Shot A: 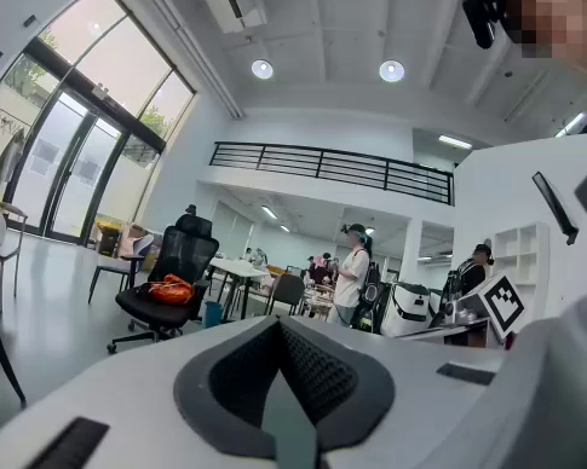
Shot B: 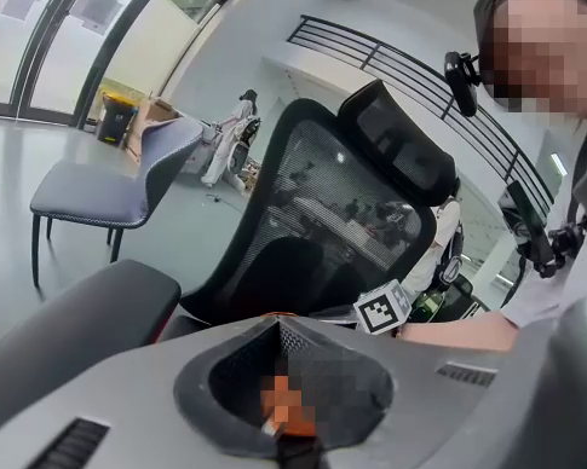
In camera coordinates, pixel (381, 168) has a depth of 0.41 meters.
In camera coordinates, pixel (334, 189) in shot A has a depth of 3.77 meters.
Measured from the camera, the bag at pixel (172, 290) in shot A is 1.20 meters away.
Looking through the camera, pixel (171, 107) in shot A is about 3.29 meters away.
